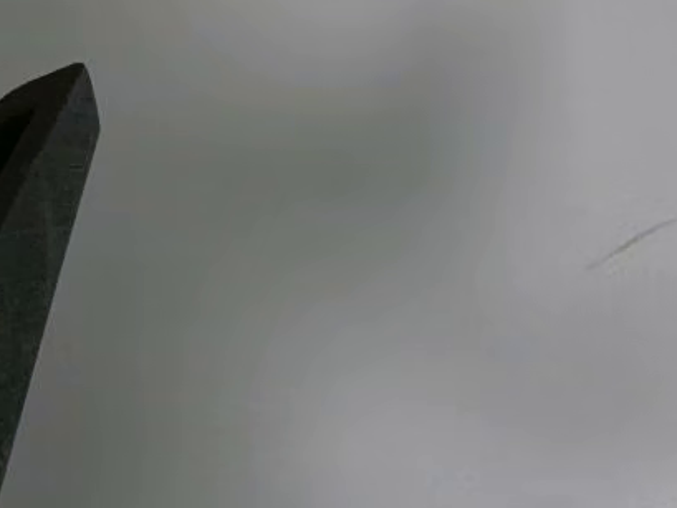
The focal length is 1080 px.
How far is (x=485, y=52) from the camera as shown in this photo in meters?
0.253

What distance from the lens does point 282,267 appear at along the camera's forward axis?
0.254 m

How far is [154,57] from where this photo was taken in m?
0.255

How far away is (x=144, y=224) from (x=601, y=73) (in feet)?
0.374

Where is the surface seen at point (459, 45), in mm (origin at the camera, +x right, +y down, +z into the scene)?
(29, -50, 253)

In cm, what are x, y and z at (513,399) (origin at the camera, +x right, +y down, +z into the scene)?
(4.1, 3.3, 25.3)

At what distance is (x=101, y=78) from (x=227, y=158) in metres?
0.035

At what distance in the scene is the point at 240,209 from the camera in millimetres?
254

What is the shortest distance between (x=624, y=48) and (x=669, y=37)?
11 millimetres

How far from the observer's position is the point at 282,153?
0.833 ft

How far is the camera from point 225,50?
254 mm

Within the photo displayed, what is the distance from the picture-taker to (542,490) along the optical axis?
0.253 meters

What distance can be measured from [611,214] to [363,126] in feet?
0.205

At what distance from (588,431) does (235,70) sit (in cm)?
11.8

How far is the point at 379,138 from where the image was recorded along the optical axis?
0.254m

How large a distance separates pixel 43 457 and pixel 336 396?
0.223 feet

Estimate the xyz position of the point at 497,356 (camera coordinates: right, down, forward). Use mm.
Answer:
(37, 24, 253)

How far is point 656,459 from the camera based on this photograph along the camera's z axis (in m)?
0.252
